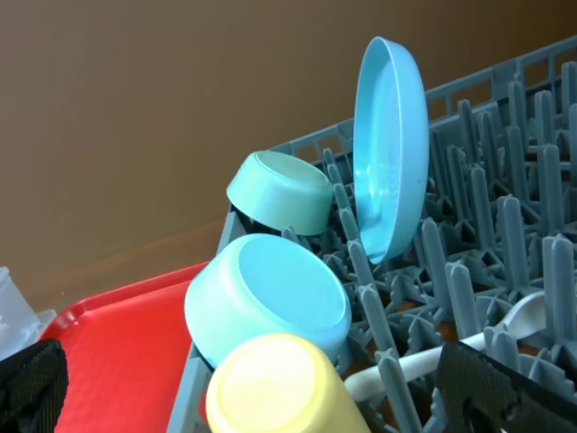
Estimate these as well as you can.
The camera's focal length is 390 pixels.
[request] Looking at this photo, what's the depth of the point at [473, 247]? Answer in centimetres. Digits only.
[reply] 36.6
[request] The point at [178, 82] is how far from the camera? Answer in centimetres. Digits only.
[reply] 56.6
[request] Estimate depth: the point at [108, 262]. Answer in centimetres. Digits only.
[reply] 66.7
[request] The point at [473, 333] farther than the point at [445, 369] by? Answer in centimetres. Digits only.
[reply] 15.9
